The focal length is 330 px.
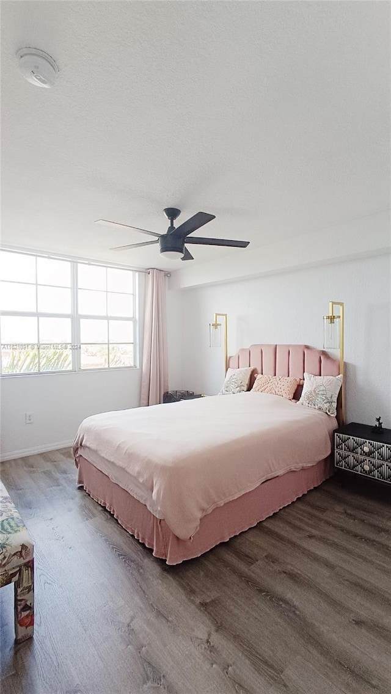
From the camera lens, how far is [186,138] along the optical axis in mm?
1875

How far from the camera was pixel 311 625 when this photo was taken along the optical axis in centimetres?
156

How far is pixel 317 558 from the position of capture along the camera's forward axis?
204 centimetres

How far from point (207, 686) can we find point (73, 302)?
13.2ft

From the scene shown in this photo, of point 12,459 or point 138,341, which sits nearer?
point 12,459

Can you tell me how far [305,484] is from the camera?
2.87 m

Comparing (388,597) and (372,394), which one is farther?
(372,394)

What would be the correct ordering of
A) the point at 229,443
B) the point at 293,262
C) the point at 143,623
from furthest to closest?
the point at 293,262 → the point at 229,443 → the point at 143,623

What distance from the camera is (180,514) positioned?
1.91 m

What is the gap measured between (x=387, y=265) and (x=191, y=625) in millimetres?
3238

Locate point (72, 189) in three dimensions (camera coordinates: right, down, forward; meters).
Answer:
(-0.93, -1.19, 2.48)

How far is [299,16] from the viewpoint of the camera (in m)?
1.17

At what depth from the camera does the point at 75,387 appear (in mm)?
4344

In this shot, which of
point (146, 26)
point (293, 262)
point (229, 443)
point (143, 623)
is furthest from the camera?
point (293, 262)

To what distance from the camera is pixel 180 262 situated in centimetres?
467

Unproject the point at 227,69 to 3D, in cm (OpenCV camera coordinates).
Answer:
(14, -118, 139)

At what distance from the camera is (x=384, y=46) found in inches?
51.4

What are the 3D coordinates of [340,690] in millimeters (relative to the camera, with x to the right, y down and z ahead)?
(560, 1327, 1268)

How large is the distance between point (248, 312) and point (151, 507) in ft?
10.0

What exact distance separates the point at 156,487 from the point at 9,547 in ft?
2.55

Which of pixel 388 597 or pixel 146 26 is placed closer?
pixel 146 26

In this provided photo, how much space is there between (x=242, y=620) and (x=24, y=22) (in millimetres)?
2660

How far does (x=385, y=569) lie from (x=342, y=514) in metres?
0.63
